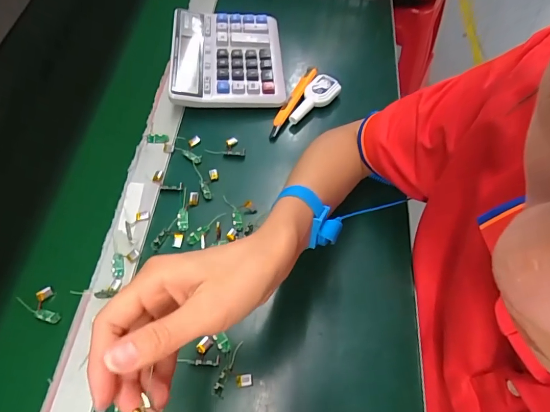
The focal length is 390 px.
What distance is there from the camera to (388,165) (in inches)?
14.50

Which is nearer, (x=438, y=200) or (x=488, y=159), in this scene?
(x=488, y=159)

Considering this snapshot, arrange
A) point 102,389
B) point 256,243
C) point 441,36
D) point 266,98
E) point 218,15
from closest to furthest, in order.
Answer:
point 102,389 → point 256,243 → point 266,98 → point 218,15 → point 441,36

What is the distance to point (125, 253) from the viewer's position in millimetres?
428

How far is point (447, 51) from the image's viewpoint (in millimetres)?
1577

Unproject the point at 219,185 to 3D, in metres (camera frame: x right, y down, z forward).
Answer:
(-0.069, -0.026, 0.479)

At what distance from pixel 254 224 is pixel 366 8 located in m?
0.453

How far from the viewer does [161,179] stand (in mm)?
478

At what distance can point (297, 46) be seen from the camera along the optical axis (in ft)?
2.173

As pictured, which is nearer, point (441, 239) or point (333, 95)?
point (441, 239)

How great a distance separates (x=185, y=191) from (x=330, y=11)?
1.384 feet

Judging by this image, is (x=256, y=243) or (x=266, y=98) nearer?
(x=256, y=243)

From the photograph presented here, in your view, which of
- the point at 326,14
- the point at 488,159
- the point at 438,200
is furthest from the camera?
the point at 326,14

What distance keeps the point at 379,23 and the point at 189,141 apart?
0.391 meters

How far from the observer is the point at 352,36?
662 millimetres

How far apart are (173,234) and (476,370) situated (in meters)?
0.323

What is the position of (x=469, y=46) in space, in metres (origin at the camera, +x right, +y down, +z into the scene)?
(0.811, -0.667, 1.610)

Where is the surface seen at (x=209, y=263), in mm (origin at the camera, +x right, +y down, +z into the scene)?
(-40, 35, 233)

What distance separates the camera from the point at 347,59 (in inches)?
26.11

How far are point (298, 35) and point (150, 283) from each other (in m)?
0.565

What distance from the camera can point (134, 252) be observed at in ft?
1.387

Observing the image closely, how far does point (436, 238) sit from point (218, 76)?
34.3 centimetres

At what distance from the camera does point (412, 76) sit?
1.182 meters
